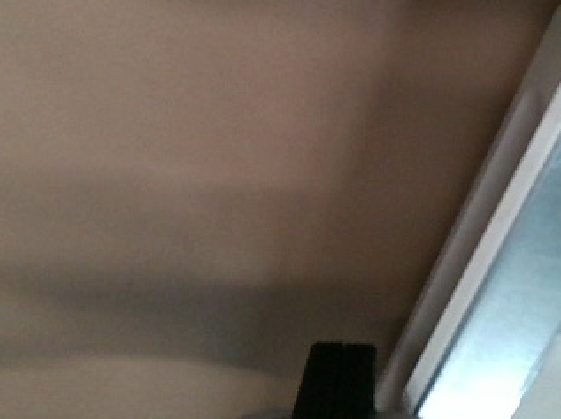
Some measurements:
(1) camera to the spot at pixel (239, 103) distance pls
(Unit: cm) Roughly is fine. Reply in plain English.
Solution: Somewhere near 13 centimeters.
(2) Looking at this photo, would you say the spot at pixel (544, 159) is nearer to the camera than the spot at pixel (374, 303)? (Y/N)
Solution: Y.
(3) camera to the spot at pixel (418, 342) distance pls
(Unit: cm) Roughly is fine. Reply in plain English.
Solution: Estimated at 14 centimeters.
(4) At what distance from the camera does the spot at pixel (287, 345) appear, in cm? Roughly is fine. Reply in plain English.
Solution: Its depth is about 17 centimeters.
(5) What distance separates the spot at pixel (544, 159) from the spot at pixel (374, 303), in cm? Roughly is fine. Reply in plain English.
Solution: It comes to 8 centimeters.
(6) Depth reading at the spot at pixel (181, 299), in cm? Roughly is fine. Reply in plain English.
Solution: 16 centimeters, roughly.
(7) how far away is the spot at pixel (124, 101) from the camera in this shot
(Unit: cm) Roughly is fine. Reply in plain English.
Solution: About 13 centimeters from the camera.
